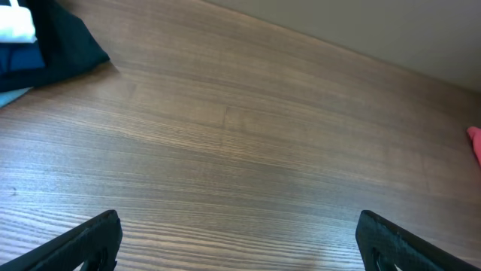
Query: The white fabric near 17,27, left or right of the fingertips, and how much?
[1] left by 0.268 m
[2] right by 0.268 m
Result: 1
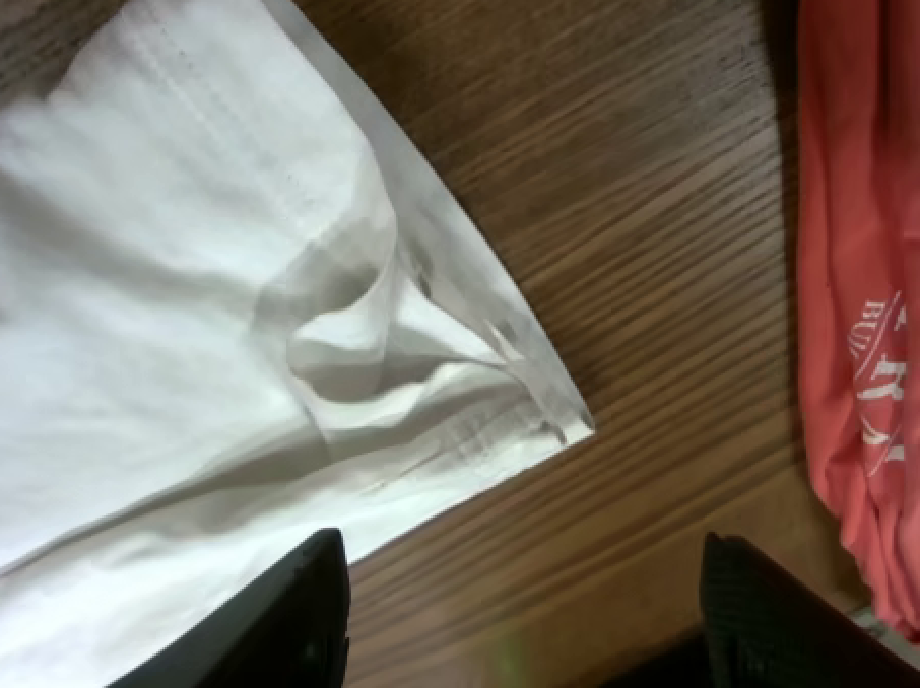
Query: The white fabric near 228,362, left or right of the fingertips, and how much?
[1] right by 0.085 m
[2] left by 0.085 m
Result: 2
